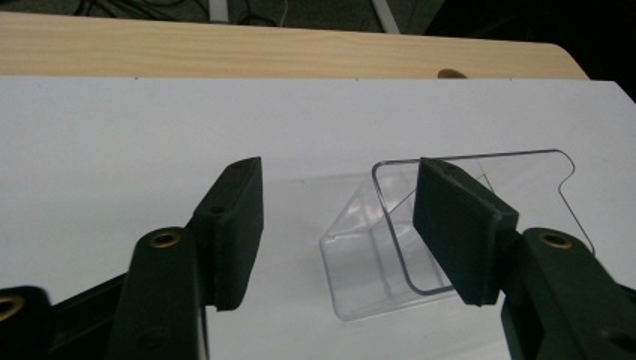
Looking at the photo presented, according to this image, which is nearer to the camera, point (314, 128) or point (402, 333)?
point (402, 333)

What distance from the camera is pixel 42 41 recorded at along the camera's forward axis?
283 millimetres

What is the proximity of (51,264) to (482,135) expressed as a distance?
0.361 metres

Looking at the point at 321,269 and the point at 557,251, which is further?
the point at 321,269

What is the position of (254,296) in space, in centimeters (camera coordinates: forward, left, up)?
(20.8, 4.1, -7.4)

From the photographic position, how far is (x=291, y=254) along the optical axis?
22.6 cm

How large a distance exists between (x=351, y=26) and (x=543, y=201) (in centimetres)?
139.2

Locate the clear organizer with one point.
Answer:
(420, 242)

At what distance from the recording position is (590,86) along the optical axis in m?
0.420

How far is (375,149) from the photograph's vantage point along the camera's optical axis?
11.16 inches

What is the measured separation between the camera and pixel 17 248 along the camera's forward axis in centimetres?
19.1

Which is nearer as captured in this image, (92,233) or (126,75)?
(92,233)

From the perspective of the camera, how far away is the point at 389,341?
210 millimetres

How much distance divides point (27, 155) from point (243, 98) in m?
0.156

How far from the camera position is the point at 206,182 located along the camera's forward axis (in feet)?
0.780

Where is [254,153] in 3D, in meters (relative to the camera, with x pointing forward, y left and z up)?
(0.258, 0.050, 0.021)

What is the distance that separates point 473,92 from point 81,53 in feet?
1.262

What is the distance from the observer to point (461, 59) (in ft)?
1.347
